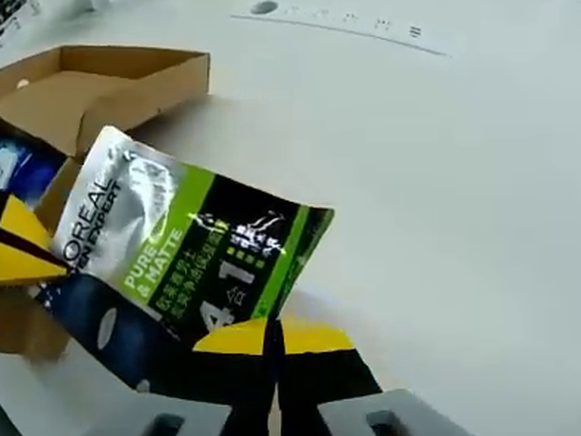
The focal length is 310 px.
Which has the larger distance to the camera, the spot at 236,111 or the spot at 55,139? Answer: Out of the spot at 236,111 and the spot at 55,139, the one further from the camera is the spot at 236,111.
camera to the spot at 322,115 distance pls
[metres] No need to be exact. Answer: In this image, the depth of the spot at 322,115 is roughly 0.27 m.
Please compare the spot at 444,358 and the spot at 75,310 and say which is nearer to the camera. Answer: Between the spot at 444,358 and the spot at 75,310, the one more in the foreground is the spot at 75,310.
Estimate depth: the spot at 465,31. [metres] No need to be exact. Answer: The range from the camera to the spot at 465,31 is 0.31 m.
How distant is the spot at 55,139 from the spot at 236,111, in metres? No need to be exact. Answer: Measured point to point, the spot at 236,111 and the spot at 55,139 are 0.17 m apart.
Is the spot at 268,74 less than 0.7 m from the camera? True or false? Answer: true
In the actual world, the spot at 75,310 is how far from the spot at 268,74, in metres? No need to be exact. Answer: From the spot at 75,310 to the spot at 268,74 it is 0.28 m.
